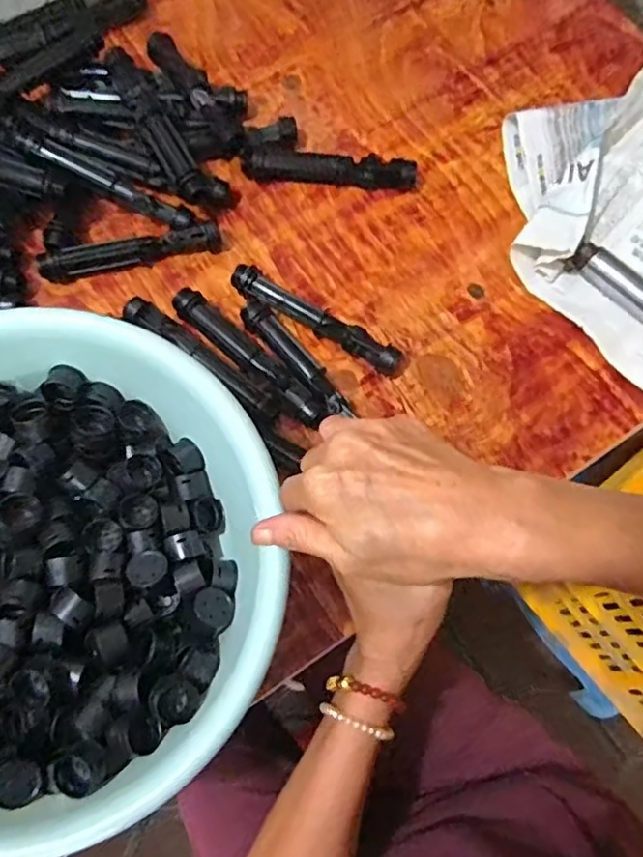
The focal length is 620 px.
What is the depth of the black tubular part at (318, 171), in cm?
52.2
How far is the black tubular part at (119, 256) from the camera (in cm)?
49.1
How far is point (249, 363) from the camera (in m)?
0.459
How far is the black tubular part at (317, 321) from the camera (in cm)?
48.0
